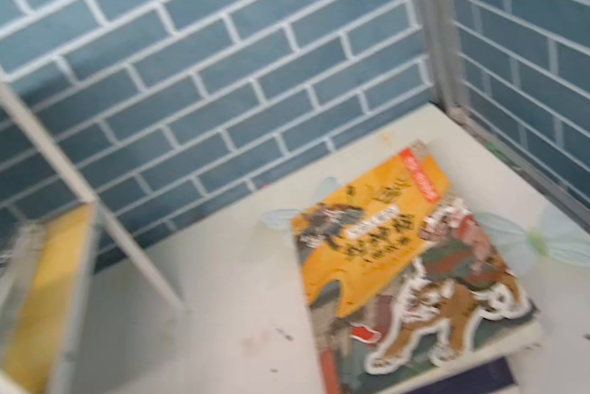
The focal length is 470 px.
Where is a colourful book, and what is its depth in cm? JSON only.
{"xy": [418, 302], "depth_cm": 39.4}
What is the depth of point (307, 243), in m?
0.51
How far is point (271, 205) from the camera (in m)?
0.61
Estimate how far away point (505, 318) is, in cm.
35.5
